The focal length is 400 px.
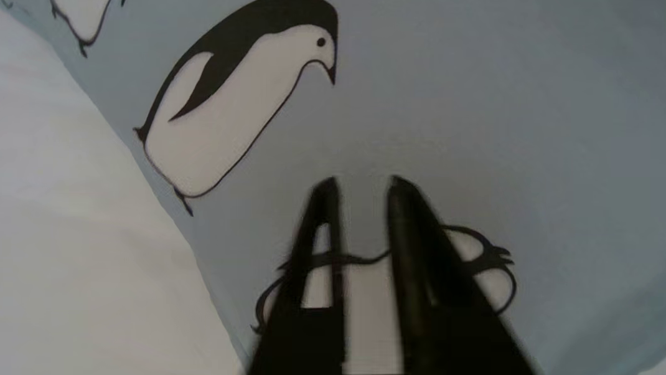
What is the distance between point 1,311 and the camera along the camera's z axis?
0.355m

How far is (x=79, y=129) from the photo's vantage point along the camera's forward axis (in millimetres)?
394

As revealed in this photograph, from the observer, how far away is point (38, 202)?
380 mm

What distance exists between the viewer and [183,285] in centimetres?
33.4

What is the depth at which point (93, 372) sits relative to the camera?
12.85 inches

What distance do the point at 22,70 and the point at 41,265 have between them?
0.217m

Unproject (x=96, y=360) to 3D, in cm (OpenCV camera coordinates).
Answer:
(-19.9, 14.5, 32.9)

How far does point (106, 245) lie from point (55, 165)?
4.08 inches

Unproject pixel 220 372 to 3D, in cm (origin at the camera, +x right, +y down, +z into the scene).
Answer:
(-9.0, 14.6, 31.1)

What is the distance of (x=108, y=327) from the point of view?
1.097ft

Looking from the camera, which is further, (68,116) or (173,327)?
(68,116)

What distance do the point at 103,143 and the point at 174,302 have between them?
17.3cm

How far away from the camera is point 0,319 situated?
1.160 feet

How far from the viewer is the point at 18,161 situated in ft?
1.301

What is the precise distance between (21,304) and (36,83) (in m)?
0.225

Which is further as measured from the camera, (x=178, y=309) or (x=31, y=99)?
(x=31, y=99)
